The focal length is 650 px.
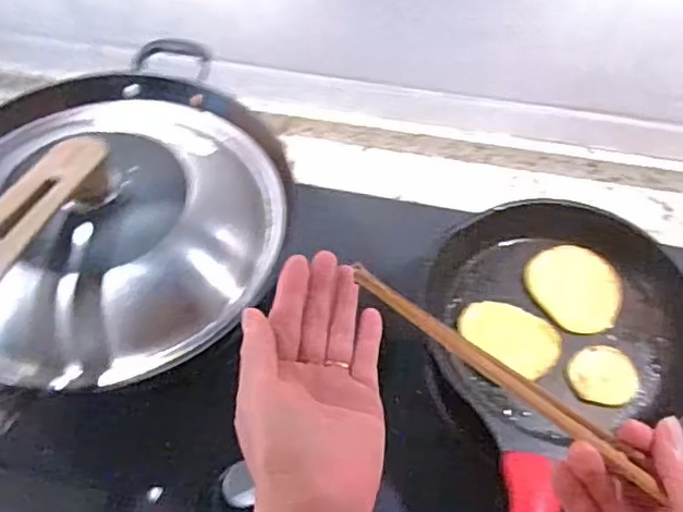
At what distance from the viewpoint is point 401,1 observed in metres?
0.688

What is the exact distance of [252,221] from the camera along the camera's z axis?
62.1 cm

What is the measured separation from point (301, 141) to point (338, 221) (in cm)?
12.8

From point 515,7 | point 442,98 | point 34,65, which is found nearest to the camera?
point 515,7

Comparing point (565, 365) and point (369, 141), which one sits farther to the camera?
point (369, 141)

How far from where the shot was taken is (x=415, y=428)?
61.8 centimetres

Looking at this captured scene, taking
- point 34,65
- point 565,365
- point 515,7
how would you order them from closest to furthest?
point 565,365, point 515,7, point 34,65

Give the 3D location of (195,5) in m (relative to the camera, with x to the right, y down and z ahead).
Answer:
(-0.171, -0.293, 0.757)

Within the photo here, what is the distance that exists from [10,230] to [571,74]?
0.574 meters

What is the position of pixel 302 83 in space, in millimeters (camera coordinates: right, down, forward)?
(-48, -214, 800)

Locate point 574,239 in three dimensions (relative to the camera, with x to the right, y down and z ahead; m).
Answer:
(0.232, -0.017, 0.640)

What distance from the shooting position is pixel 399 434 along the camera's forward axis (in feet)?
2.026

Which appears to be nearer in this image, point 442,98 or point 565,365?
point 565,365

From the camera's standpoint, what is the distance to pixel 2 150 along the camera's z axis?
62.8cm

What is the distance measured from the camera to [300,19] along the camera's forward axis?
2.440ft

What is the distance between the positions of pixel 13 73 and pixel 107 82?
0.910ft

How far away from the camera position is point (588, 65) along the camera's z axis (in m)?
0.693

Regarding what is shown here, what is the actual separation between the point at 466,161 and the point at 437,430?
0.362 metres

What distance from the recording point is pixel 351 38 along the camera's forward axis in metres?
0.747

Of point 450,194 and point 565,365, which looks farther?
point 450,194

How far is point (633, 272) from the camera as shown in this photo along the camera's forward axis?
60.7 cm

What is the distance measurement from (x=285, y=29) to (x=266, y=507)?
596 mm

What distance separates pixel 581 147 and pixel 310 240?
1.131 ft
